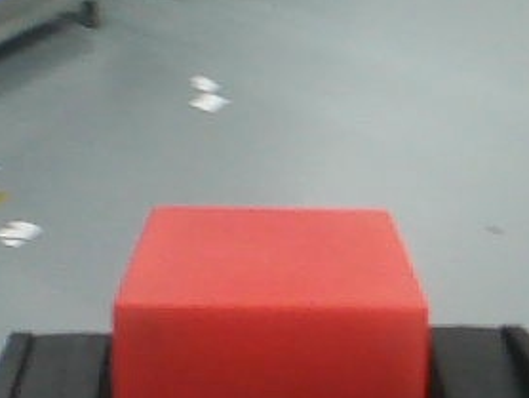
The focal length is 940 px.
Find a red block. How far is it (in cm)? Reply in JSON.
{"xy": [271, 328], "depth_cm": 10.3}
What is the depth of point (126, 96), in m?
2.043
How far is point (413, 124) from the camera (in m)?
2.017
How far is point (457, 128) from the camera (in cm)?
201.3
